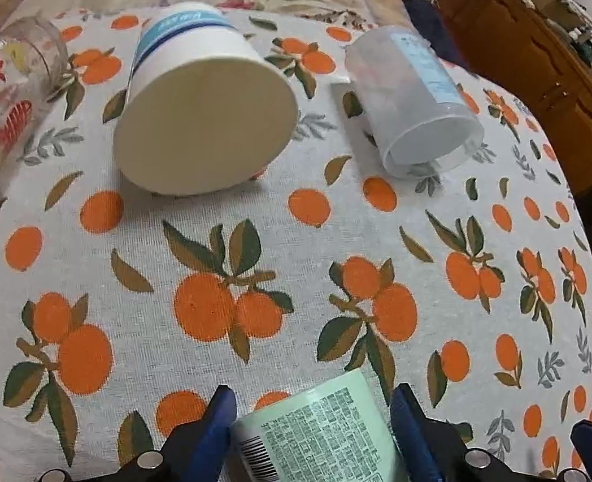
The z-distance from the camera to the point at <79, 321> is 117 mm.
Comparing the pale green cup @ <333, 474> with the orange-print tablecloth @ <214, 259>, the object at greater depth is the orange-print tablecloth.
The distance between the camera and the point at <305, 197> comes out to 169 mm.
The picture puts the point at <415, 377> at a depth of 146 mm.
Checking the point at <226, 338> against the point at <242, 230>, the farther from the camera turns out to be the point at <242, 230>.
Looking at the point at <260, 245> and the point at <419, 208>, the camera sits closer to the point at <260, 245>.
